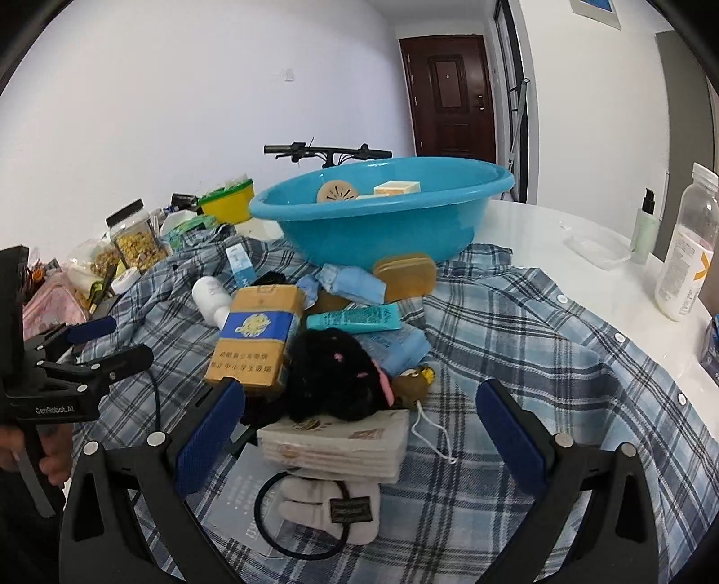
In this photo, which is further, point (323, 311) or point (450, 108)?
point (450, 108)

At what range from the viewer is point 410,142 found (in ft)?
11.19

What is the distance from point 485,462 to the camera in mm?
132

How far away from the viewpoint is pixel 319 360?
154mm

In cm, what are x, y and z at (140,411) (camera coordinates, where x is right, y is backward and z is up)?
(-21.8, -19.5, -11.1)

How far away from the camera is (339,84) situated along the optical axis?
154.3 centimetres

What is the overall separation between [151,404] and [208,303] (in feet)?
0.42

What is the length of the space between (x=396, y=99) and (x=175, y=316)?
11.524 feet

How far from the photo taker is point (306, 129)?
1.34 m

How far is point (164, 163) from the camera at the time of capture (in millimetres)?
653

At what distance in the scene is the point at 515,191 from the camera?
2405mm

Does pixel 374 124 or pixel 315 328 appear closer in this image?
pixel 315 328

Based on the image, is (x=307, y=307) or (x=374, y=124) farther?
(x=374, y=124)

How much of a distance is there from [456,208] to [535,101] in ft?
4.70

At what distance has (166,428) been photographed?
0.18m

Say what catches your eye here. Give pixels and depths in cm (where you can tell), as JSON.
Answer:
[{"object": "cigarette carton", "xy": [258, 335], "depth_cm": 17.5}, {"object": "blue basin", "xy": [382, 215]}, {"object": "tissue pack", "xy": [335, 442], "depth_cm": 11.6}, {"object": "teal tube", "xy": [354, 318], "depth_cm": 20.4}, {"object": "grey hair tie", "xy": [325, 507]}, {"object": "plaid shirt", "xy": [516, 324], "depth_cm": 21.4}]

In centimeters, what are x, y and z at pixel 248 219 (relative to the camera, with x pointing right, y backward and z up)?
(-27.0, -62.0, 20.0)

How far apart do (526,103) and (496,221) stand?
4.767ft
